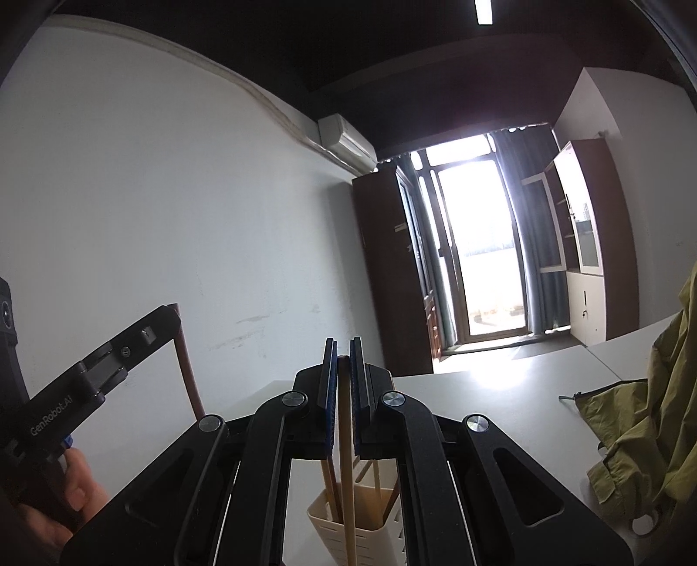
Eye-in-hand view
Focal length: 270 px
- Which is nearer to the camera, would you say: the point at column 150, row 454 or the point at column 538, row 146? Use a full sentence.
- The nearer to the camera, of the point at column 150, row 454 and the point at column 538, row 146, is the point at column 150, row 454.
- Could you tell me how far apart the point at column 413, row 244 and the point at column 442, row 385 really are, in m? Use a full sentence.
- As the crow flies, the point at column 413, row 244 to the point at column 442, row 385 is 1.62 metres.
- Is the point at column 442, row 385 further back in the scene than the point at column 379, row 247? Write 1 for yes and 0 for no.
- 0
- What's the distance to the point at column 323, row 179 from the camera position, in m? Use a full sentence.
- The point at column 323, row 179 appears at a camera distance of 1.88 metres.
